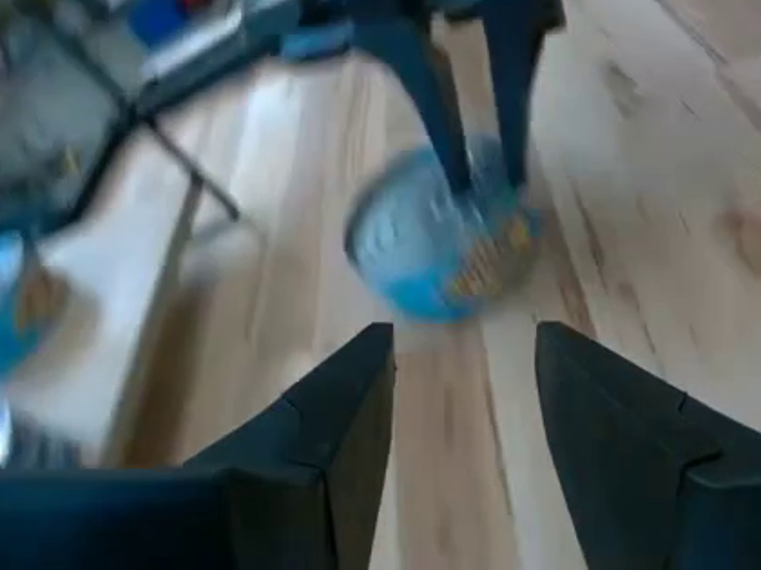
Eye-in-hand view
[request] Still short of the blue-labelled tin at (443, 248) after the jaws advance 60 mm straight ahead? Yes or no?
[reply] yes
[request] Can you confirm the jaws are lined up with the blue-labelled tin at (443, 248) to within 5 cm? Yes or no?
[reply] yes
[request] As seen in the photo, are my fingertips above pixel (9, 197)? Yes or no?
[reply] No.
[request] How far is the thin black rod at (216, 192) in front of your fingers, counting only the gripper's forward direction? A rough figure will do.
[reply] It's 28 cm.
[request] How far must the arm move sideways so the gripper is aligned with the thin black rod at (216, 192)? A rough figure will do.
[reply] Something like 15 cm left.
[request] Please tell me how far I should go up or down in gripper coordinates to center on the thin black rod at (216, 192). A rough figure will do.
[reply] It's 4 cm down.
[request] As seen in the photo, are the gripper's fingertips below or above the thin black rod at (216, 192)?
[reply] In the photo, the gripper's fingertips are below the thin black rod at (216, 192).
